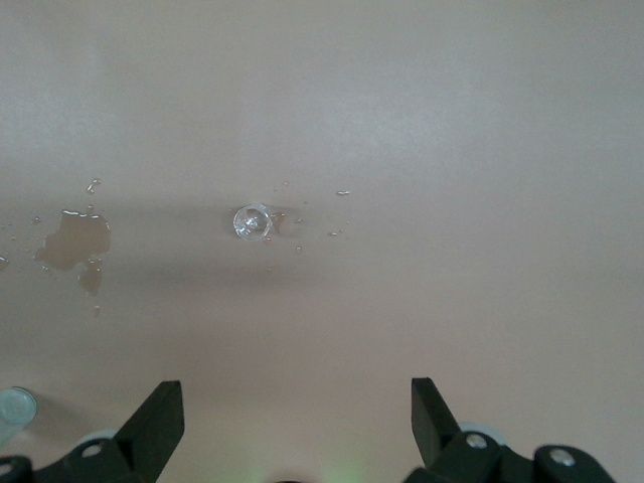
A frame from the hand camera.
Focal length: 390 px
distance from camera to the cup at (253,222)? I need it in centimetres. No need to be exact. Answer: 62 cm
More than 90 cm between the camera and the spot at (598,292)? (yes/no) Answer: no
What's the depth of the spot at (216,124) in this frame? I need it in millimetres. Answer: 584 mm
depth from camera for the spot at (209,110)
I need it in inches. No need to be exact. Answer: 23 in
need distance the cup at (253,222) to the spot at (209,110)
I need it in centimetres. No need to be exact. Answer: 18 cm
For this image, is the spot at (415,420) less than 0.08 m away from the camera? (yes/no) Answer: no
